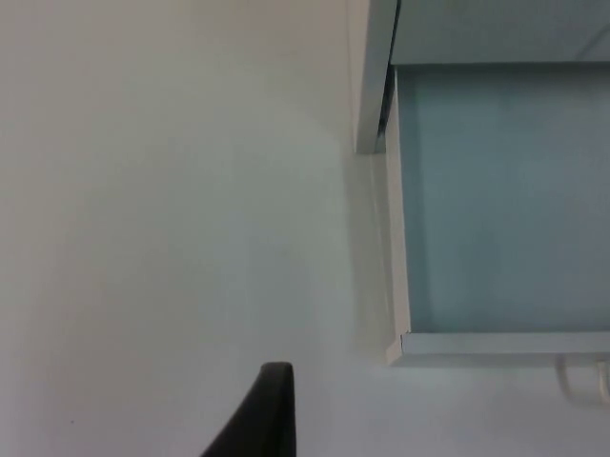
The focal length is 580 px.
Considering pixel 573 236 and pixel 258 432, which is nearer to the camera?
pixel 258 432

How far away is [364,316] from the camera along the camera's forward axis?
15.92 inches

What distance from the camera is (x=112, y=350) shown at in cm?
39.9

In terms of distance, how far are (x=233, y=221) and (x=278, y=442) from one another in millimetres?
359

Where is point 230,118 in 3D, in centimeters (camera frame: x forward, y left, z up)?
(48.3, 6.5, 10.0)

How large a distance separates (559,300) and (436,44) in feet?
0.629

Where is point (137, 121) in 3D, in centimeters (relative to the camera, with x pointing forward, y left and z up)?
(48.4, 14.1, 9.7)

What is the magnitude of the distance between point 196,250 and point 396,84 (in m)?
0.184

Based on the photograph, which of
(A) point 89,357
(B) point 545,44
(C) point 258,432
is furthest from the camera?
(A) point 89,357

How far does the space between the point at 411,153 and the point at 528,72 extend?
10.5cm

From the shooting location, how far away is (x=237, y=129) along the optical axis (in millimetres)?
478

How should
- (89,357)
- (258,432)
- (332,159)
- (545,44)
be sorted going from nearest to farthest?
(258,432) → (545,44) → (89,357) → (332,159)

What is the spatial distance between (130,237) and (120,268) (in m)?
0.025

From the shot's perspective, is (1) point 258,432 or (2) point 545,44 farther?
(2) point 545,44

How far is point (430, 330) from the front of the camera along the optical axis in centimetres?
39.0

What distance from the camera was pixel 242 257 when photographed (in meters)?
0.427

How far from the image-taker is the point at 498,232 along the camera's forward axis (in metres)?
0.425

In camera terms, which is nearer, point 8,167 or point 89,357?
point 89,357

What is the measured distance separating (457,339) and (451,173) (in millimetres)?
155

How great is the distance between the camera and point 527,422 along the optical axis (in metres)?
0.371

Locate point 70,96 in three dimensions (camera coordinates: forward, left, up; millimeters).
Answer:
(497, 201, 120)

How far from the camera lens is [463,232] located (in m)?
0.424

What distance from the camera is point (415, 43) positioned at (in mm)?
353
